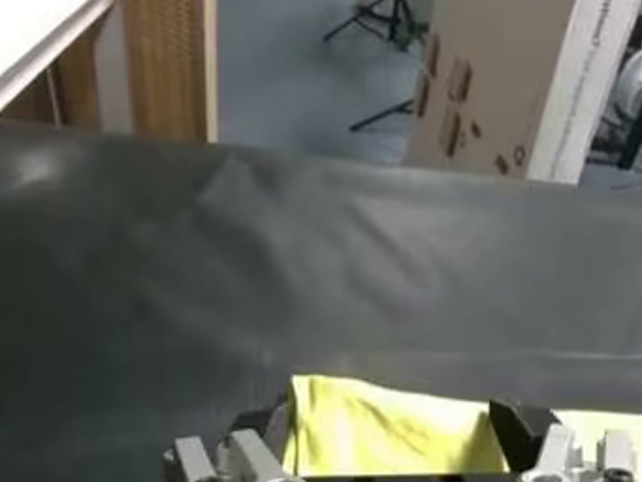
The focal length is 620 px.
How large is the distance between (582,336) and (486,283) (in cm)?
5.1

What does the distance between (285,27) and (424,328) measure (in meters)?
3.16

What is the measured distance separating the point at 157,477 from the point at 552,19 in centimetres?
98.3

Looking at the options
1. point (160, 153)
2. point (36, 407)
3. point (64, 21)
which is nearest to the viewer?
point (36, 407)

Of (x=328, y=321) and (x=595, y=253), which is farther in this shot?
(x=595, y=253)

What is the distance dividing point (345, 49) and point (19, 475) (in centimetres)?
301.0

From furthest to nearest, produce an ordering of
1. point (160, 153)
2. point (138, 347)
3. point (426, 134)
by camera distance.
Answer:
point (426, 134)
point (160, 153)
point (138, 347)

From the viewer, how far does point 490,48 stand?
1.22 m

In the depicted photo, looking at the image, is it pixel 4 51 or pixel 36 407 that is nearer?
pixel 36 407

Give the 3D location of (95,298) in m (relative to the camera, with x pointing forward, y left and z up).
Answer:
(0.266, 0.094, -0.024)

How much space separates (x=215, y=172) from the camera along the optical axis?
0.36 meters

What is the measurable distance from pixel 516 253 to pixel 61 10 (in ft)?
1.69

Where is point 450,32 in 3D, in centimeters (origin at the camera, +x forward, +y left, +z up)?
(143.2, -30.2, 47.9)

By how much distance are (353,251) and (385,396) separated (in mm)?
102

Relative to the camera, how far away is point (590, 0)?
909mm

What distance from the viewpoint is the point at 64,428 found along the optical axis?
0.697 feet

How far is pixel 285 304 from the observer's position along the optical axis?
0.902 feet

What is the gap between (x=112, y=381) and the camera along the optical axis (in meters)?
0.23

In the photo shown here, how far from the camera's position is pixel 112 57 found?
2.940 feet

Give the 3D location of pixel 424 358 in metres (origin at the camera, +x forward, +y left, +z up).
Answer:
(0.255, -0.044, -0.049)

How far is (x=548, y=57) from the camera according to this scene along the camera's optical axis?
991 mm

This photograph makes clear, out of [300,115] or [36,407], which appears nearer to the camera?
[36,407]

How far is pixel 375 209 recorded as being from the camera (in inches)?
13.55
